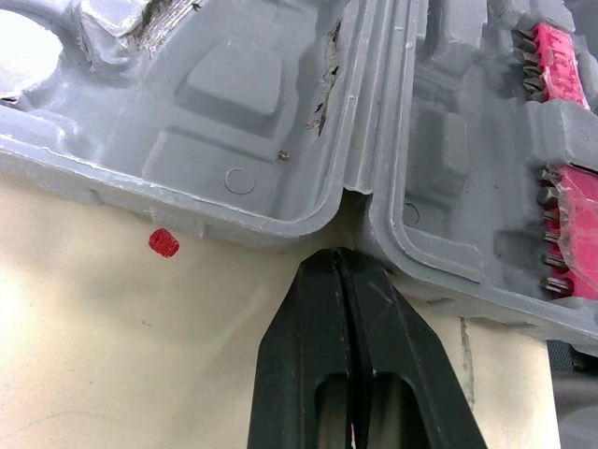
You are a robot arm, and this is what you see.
- What is the distance between the camera and pixel <54, 224>?
- 86 millimetres
- For this image, determine the depth of pixel <123, 212>.
- 90 millimetres
- What depth would a depth sensor at the camera report for pixel <502, 153>?
- 128 millimetres
- Is pixel <460, 39> farther from the camera than pixel <89, 175>, or is it the other way around?
- Pixel <460, 39>
- the depth at pixel <418, 253>?
- 81 millimetres
- How far away from the viewer does pixel <450, 259> sit?
- 86 millimetres
